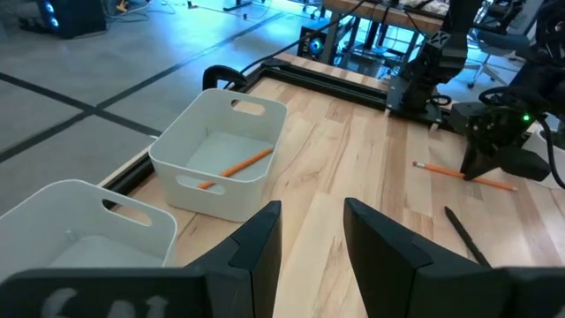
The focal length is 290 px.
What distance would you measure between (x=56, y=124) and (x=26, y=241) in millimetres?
1891

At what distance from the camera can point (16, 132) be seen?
1.62 meters

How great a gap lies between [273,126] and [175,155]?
16.6cm

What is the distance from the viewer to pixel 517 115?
1.337ft

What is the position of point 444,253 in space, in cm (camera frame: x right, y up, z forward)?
(3.6, -2.1, 6.4)

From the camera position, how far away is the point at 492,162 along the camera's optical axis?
456 millimetres

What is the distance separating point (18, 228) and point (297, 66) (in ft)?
2.10

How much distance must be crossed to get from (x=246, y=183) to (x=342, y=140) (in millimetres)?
286

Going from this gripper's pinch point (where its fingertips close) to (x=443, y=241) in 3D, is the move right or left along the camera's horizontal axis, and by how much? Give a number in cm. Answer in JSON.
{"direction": "right", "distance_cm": 20.8}

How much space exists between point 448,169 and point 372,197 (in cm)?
19.3

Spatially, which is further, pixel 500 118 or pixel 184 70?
pixel 184 70

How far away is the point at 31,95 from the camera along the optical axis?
6.262 ft

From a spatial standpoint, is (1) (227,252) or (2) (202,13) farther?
(2) (202,13)

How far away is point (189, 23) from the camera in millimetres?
3450

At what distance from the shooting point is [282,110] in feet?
1.53

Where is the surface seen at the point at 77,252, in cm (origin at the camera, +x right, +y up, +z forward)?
(-22.3, -9.7, 30.3)

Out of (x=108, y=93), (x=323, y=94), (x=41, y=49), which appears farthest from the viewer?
(x=41, y=49)

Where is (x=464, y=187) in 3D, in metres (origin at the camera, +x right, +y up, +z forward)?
(0.310, -0.044, 0.490)

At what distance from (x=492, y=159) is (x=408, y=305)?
469mm

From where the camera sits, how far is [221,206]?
13.79 inches

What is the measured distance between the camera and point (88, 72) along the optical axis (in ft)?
7.37

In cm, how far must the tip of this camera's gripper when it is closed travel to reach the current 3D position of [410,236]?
4.2

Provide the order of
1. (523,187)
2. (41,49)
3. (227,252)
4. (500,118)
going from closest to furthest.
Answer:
(227,252) → (500,118) → (523,187) → (41,49)

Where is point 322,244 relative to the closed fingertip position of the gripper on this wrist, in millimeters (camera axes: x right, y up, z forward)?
(37, -85, 251)

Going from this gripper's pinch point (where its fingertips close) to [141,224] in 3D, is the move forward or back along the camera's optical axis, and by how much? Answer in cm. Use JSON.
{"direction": "forward", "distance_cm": 17.9}

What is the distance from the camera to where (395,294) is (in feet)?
0.22

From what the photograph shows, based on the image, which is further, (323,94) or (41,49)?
(41,49)
